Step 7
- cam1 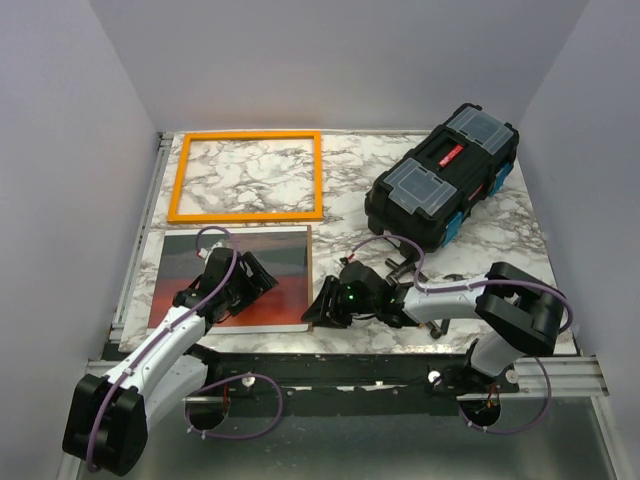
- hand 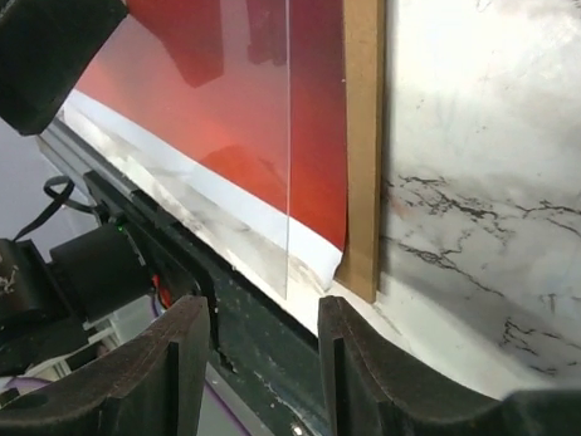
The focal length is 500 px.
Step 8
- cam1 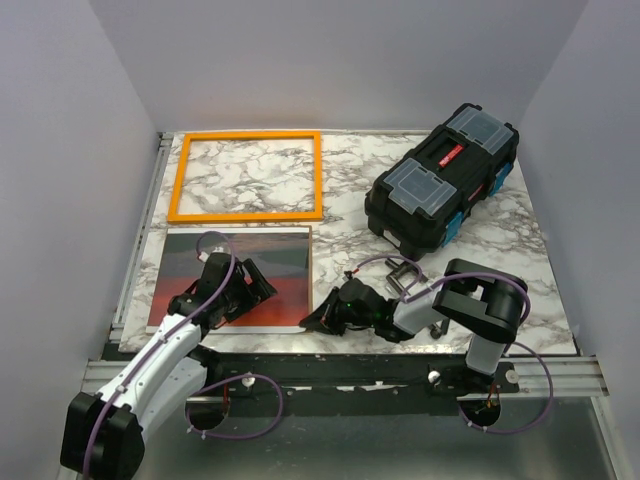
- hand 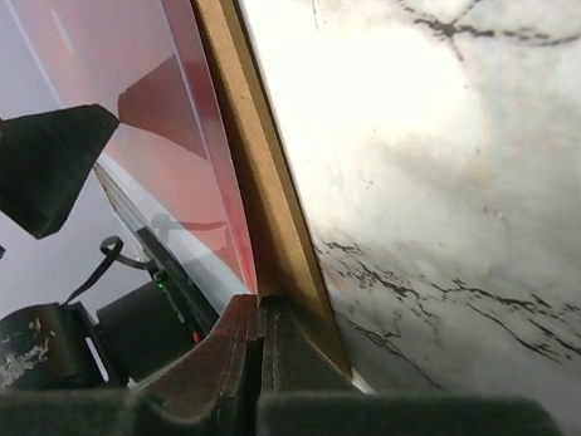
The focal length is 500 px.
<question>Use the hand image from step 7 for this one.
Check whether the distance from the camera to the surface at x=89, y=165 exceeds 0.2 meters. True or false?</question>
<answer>true</answer>
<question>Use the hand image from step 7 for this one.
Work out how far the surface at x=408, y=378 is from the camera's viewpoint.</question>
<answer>Close to 0.082 meters.</answer>
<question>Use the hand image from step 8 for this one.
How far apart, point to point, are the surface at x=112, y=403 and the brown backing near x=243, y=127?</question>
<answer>0.081 meters</answer>
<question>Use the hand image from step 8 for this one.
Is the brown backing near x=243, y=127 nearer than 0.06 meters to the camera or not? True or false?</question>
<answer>false</answer>
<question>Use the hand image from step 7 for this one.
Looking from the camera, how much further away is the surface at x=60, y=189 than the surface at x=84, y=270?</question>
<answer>The surface at x=60, y=189 is farther by 0.092 meters.</answer>
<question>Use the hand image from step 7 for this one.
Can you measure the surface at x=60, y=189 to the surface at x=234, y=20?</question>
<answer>0.327 meters</answer>
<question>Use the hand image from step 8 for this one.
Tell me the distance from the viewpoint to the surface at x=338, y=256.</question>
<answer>Looks like 0.107 meters.</answer>
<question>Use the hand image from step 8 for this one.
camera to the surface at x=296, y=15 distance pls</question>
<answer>Maybe 0.078 meters.</answer>
